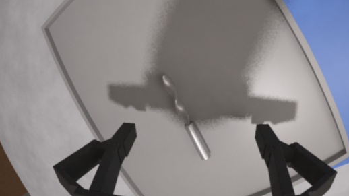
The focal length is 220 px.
How far ahead of the fingertips, in the direction they point, is the drill bit? (Unit: centimeters)
2.3
What side-to-side motion aligns the claw with the drill bit? (Unit: centimeters)
1.0 left
